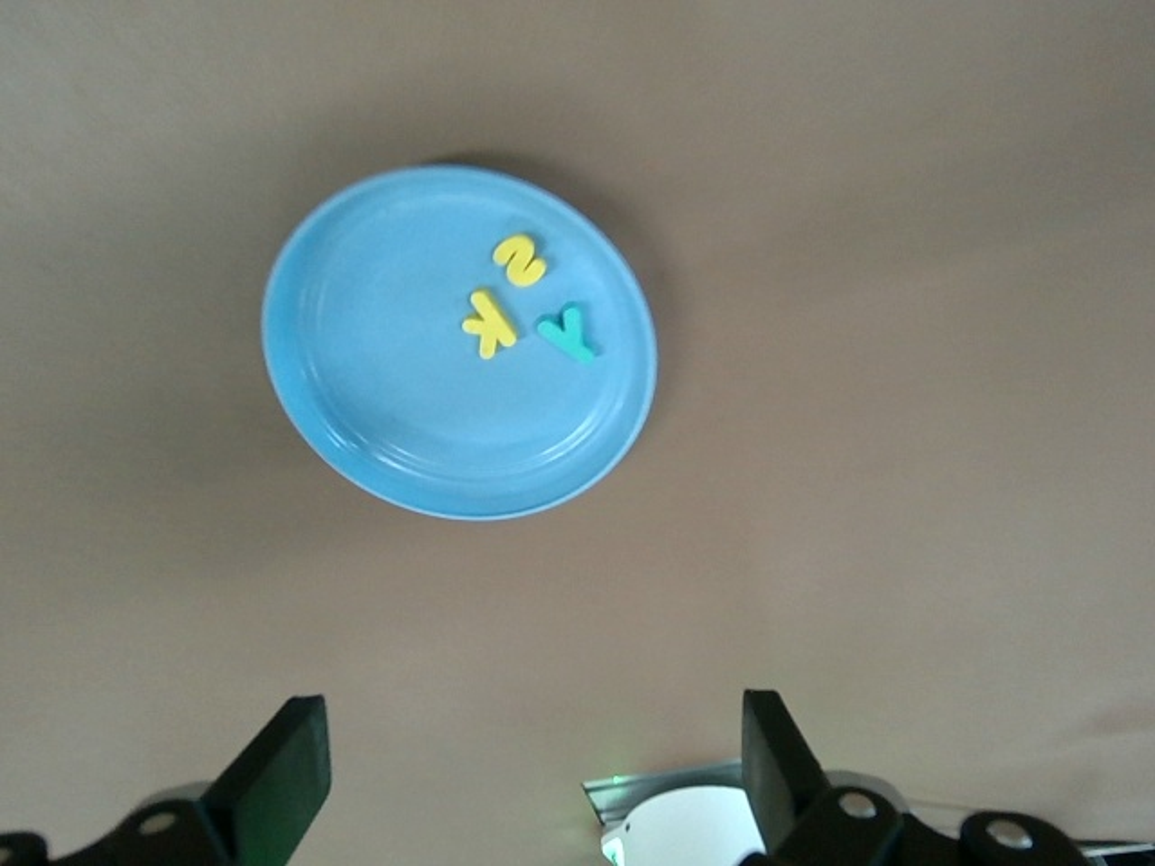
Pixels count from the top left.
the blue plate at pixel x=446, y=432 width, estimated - 19 cm
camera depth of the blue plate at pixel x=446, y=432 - 40 cm
